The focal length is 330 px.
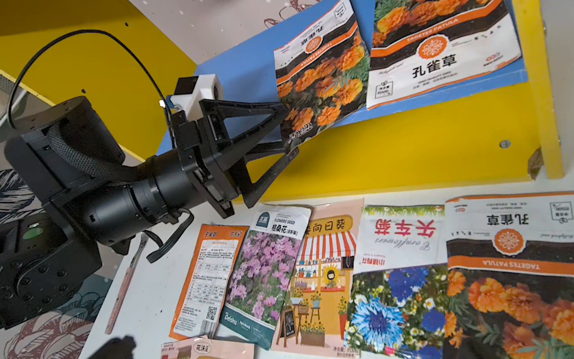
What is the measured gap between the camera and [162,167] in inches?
11.80

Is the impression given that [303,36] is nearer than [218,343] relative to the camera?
Yes

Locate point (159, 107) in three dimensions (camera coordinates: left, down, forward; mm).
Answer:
(210, -111, 543)

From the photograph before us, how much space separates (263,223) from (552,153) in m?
0.356

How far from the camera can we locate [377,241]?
38.0 cm

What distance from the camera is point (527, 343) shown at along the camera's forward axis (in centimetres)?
26.6

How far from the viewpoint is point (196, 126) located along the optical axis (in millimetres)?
293

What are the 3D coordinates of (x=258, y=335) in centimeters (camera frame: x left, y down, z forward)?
(3.6, 18.1, 42.4)

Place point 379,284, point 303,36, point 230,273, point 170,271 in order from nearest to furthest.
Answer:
1. point 379,284
2. point 303,36
3. point 230,273
4. point 170,271

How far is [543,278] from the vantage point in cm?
27.8

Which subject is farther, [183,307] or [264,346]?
[183,307]

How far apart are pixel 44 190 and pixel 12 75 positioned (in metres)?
0.229

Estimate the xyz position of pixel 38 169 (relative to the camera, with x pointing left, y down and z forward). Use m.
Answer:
(0.193, -0.008, 0.257)

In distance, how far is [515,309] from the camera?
280mm

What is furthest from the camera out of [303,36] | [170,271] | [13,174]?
[13,174]

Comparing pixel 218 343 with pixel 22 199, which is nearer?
pixel 218 343

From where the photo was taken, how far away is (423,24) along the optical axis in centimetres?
28.9

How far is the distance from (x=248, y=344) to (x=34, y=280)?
253mm

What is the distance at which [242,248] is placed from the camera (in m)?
0.517

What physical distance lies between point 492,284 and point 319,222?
0.209 metres

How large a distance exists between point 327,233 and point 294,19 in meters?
0.274

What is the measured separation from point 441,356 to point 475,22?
264mm

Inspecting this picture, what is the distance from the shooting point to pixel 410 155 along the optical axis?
0.403 meters
